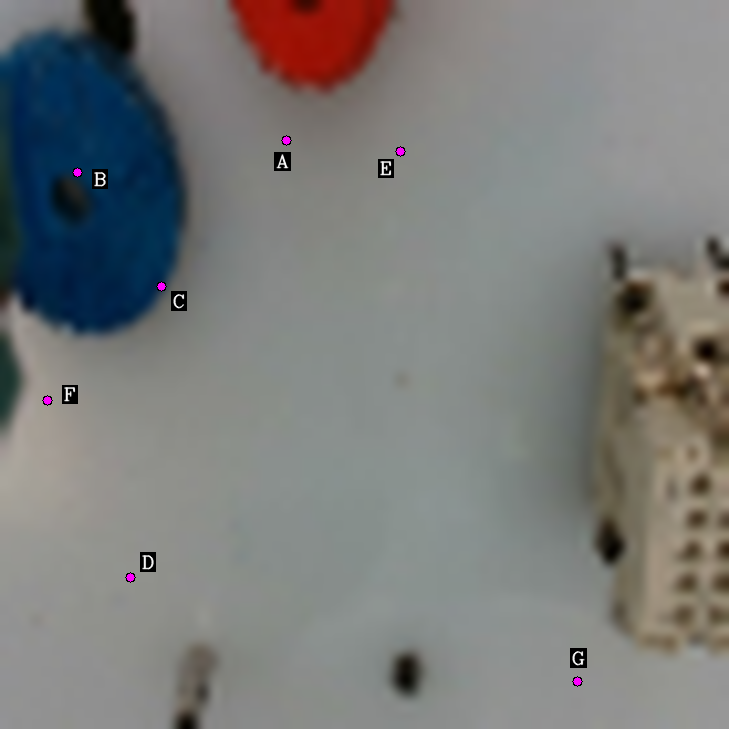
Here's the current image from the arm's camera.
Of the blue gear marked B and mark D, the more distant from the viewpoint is mark D.
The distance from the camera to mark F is 30.0 cm.
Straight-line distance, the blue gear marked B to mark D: 17.0 cm.
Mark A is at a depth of 25.7 cm.
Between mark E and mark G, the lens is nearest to mark E.
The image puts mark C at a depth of 27.6 cm.
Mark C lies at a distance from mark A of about 6.9 cm.
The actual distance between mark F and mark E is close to 17.0 cm.
